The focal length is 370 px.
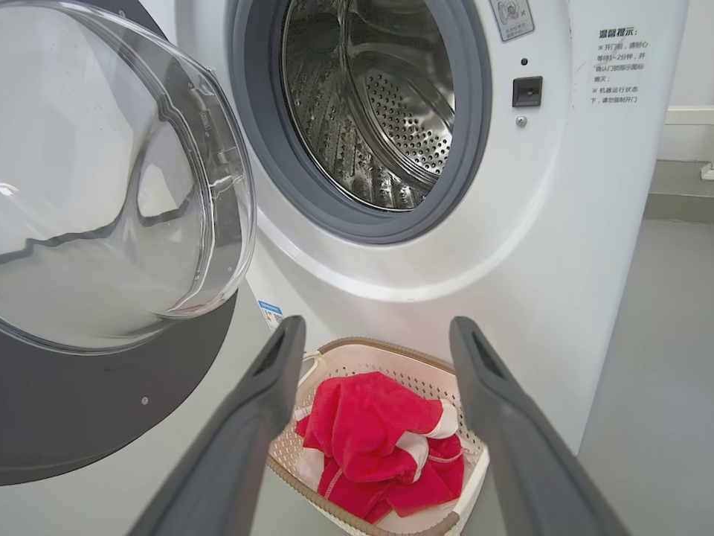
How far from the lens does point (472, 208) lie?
0.377 metres

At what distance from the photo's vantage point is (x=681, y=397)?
0.532 metres

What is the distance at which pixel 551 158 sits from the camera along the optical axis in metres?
0.301

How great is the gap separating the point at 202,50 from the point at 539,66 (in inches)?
15.92

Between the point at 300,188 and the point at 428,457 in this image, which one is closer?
the point at 428,457

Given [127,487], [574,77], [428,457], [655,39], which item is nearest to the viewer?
[655,39]

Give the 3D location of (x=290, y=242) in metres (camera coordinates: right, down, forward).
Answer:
(-0.106, -0.041, 0.582)

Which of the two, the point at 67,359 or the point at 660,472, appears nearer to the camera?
the point at 67,359

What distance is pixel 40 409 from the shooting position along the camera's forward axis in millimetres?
256

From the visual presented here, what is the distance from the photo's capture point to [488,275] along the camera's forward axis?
0.388 m

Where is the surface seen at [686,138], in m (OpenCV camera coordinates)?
(0.867, -0.342, 0.915)

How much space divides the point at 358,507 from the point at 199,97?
470mm

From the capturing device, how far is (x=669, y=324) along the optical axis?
64.6 centimetres

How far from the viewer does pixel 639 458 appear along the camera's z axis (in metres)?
0.475

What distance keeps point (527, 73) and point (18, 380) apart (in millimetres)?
432

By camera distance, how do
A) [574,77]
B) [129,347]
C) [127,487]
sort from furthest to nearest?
[127,487]
[129,347]
[574,77]

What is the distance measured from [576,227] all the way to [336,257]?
32.2cm

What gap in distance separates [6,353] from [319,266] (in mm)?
379

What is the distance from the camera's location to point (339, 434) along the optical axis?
0.425m

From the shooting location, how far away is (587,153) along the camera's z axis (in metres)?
0.275

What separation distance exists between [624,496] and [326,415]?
39.0 cm

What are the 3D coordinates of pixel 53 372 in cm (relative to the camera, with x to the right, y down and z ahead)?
(-22.3, 7.7, 26.5)

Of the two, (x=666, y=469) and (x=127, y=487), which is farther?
(x=127, y=487)
